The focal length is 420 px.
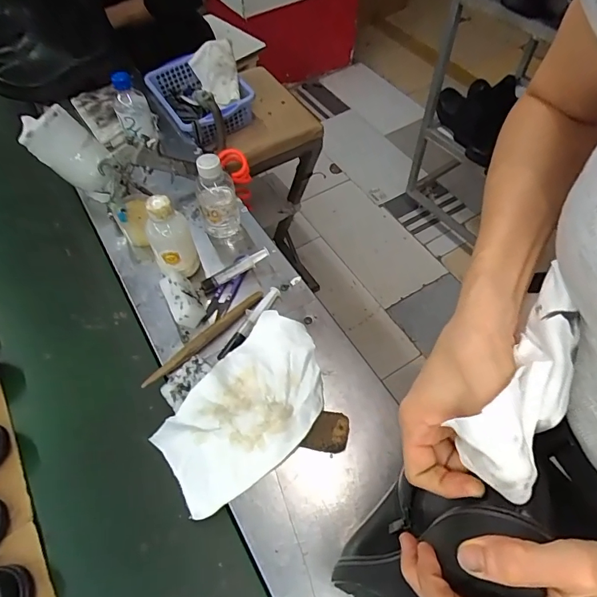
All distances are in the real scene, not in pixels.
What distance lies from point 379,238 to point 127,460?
1401 mm

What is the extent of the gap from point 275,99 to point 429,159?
35.79 inches

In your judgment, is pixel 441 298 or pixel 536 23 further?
pixel 441 298

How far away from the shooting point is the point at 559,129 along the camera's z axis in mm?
298

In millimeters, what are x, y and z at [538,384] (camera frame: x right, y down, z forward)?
(135, 48, 234)

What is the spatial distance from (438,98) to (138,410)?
1.35 m

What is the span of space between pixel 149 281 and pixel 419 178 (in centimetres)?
136.7

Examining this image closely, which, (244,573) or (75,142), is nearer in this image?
(244,573)

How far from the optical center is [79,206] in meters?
0.73

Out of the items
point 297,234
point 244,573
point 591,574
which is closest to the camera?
point 591,574

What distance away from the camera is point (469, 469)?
25.7cm

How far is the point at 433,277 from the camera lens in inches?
62.20

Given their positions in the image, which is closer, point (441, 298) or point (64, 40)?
point (64, 40)

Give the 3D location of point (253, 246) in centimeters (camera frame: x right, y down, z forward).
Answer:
(-7.2, -8.3, 66.3)

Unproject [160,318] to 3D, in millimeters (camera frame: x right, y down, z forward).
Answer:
(-195, 29, 589)

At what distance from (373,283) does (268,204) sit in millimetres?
544

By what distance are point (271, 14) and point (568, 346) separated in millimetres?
2089

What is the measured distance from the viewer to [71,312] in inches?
24.87

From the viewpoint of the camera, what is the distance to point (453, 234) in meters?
1.71

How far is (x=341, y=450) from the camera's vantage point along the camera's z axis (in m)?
0.48

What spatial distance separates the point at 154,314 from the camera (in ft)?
1.95

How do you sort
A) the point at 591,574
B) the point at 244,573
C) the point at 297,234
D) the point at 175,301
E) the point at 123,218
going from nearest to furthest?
the point at 591,574, the point at 244,573, the point at 175,301, the point at 123,218, the point at 297,234

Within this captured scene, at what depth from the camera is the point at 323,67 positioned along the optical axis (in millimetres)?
2293
